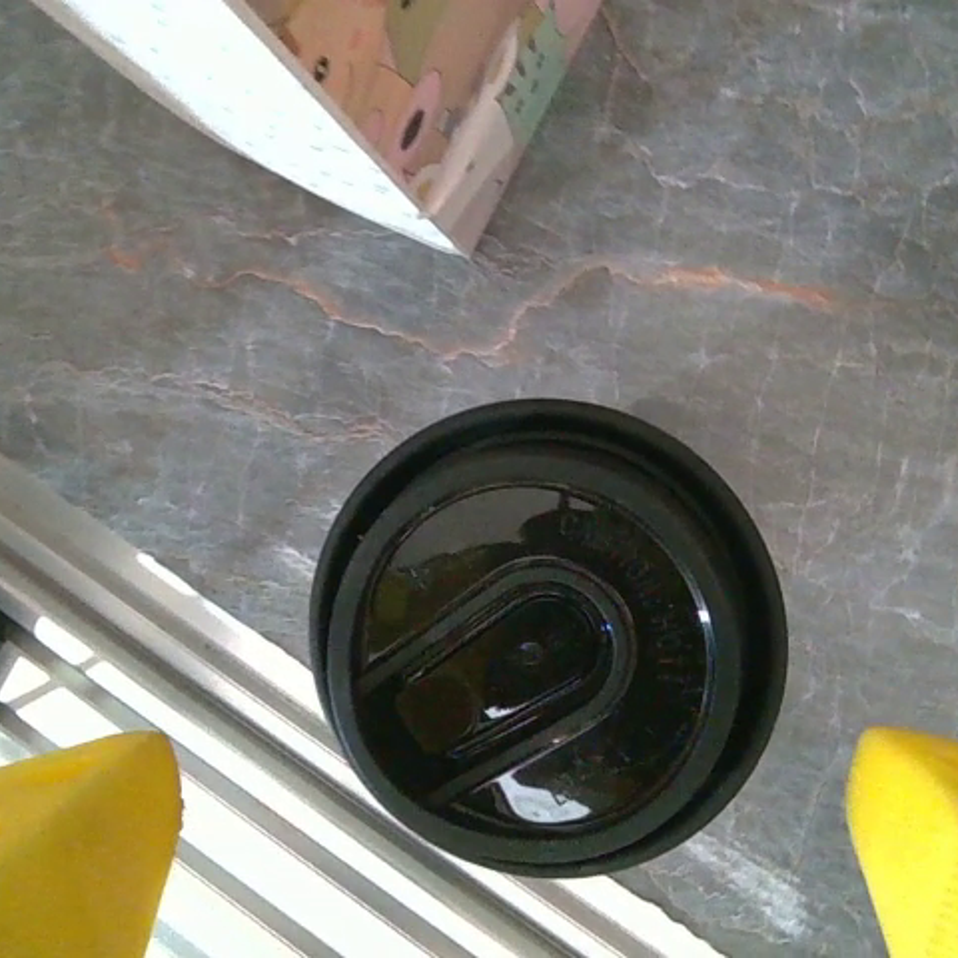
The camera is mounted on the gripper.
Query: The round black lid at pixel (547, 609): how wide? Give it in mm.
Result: Roughly 87mm.
